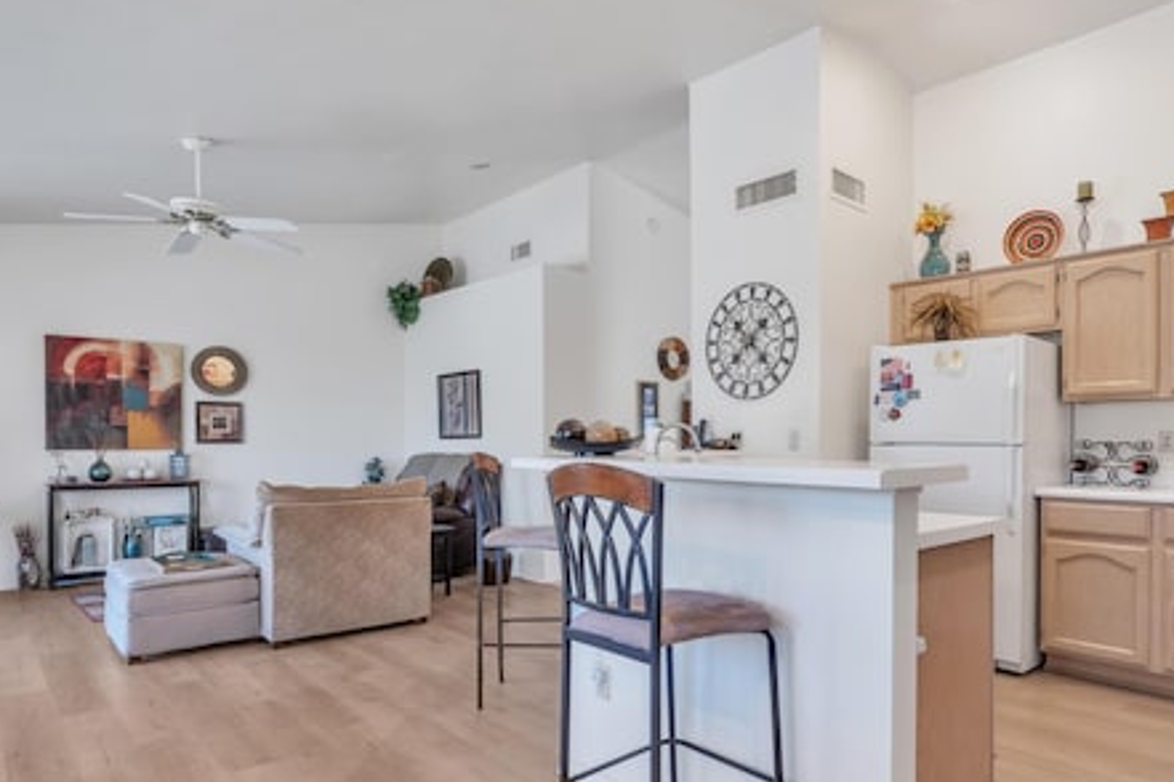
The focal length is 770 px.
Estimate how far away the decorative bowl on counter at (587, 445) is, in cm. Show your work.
Edge pixels: (551, 446), (634, 447)
Actual span ≈ 29.1 cm
Apparent span = √((634 − 551)² + (447 − 446)²) = 83 px
Distance = focal length × actual span ÷ apparent span = 770 × 29.1 ÷ 83 = 270.0 cm
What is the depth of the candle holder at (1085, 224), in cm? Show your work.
Edge pixels: (1084, 199), (1084, 251)
Actual span ≈ 28.0 cm
Apparent span = 251 − 199 = 52 px
Distance = focal length × actual span ÷ apparent span = 770 × 28.0 ÷ 52 = 414.6 cm
